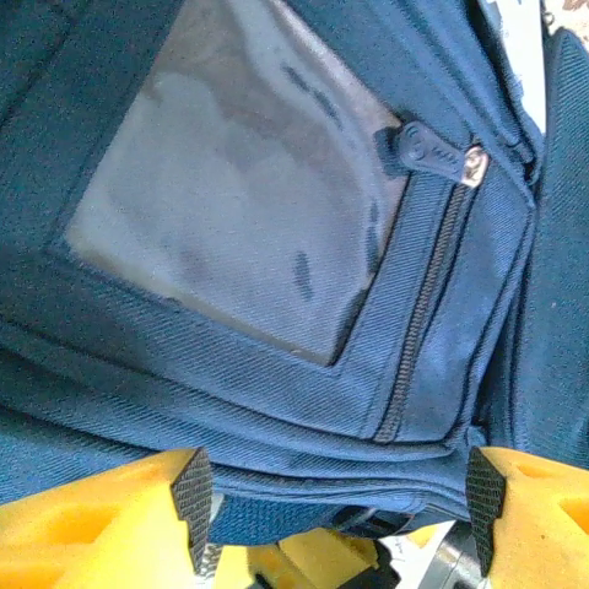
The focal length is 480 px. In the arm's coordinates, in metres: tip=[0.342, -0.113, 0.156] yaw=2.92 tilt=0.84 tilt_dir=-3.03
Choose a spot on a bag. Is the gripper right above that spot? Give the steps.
Bag: at (302, 344)
Where the gripper would land: (229, 413)
Error right in the image ≈ 0.026 m
Error up in the image ≈ 0.012 m
Image right, in the arm's axes = (cos(yaw), sin(yaw)) = (cos(2.92), sin(2.92)) = (-0.976, 0.220)
Image up, in the arm's axes = (-sin(yaw), cos(yaw)) = (-0.220, -0.976)
Move = error right × image right + error up × image up = 0.026 × (-0.976, 0.220) + 0.012 × (-0.220, -0.976) = (-0.028, -0.006) m
Target = tip + move = (0.342, -0.113) + (-0.028, -0.006) = (0.314, -0.119) m
Length of the move = √((-0.028)² + (-0.006)²) = 0.029 m
Lined up (within 0.02 m)? 0.029 ≥ 0.02, so no
